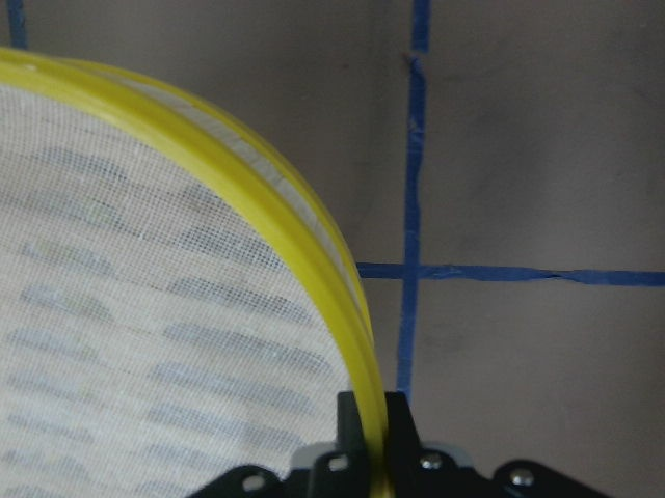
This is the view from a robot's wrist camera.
the camera and the spot at <212, 379> more than 12 centimeters apart? True or false?
Answer: True.
Where along the depth axis is the spot at <442, 238>, counting from the camera? [cm] Reply in plain English.
Answer: Looks like 30.7 centimeters.
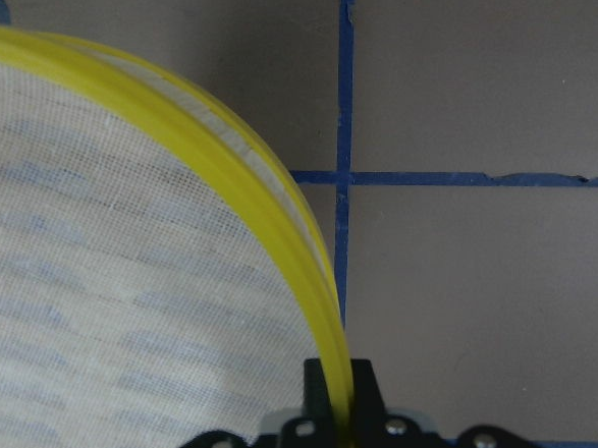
the camera and the spot at <234, 385> more than 9 centimeters apart? True or false?
Answer: True.
Where along the depth axis is the spot at <61, 410>, counting from the camera? [cm] Reply in plain English.
Answer: Looks like 18.2 centimeters.
